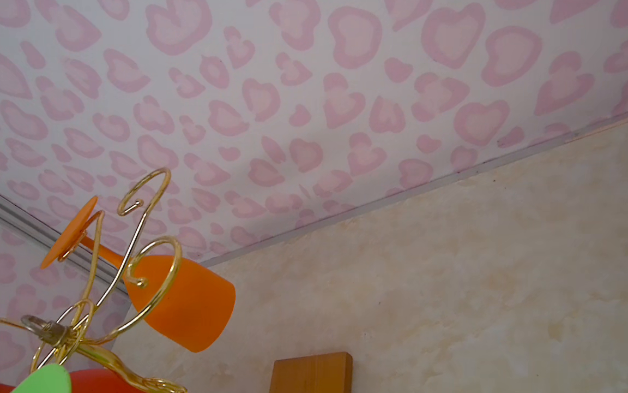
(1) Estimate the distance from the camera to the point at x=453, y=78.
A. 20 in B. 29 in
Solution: A. 20 in
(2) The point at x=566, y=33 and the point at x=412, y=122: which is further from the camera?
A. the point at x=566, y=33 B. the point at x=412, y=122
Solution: B. the point at x=412, y=122
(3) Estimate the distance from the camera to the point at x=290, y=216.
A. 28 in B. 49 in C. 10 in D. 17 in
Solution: A. 28 in
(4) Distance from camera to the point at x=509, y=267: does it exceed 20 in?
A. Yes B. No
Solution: B. No
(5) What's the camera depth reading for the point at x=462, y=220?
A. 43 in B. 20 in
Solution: B. 20 in
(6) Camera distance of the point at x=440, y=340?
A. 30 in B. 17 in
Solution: B. 17 in
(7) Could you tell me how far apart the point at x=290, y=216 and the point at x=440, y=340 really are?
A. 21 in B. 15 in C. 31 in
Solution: B. 15 in
